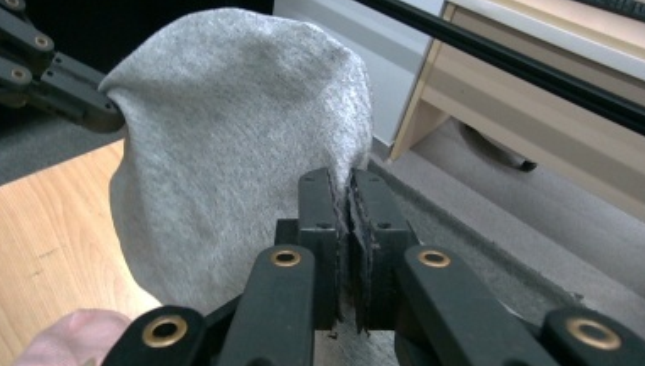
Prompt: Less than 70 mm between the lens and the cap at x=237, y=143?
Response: nope

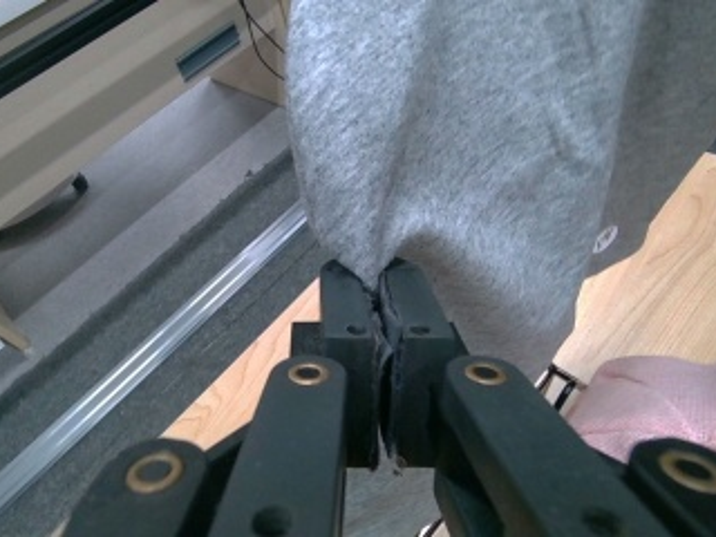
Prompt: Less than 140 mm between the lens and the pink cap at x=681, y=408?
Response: nope

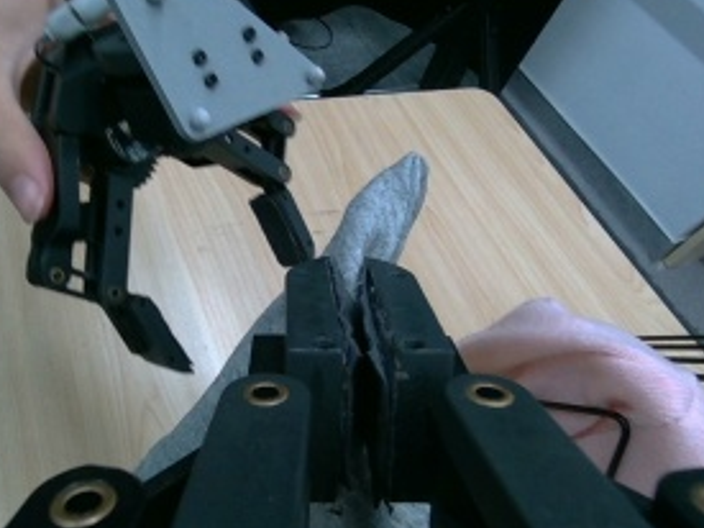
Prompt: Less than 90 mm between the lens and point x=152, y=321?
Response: nope

